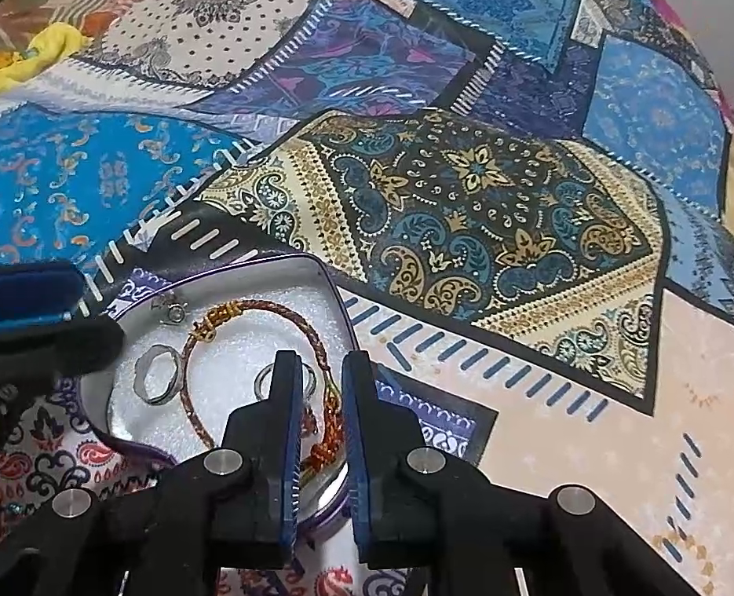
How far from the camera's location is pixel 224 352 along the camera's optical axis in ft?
0.541

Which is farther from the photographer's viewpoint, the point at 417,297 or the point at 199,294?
the point at 417,297

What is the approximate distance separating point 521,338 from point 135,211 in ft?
0.668

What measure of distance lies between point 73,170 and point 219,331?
6.60 inches

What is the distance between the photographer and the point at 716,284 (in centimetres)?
24.0

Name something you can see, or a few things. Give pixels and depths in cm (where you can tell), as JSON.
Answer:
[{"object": "silver ring", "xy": [158, 374]}, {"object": "tin", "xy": [320, 271], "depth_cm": 17.4}, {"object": "bracelet", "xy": [249, 314]}]

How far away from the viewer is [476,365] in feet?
0.651

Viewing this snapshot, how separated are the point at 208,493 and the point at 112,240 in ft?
0.562

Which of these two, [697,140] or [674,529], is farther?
[697,140]

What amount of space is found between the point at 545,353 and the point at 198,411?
0.145 meters

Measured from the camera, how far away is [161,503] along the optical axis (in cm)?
6.8

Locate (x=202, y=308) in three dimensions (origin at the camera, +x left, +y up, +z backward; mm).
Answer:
(60, -4, -172)

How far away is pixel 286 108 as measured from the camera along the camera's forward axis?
342 millimetres

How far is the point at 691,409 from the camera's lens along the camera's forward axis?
196mm

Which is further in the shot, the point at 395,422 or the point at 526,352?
the point at 526,352

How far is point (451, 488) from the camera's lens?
0.077 meters

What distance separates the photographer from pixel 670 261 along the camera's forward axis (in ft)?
0.786

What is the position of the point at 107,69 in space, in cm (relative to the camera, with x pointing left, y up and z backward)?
(26.8, 23.6, -41.2)
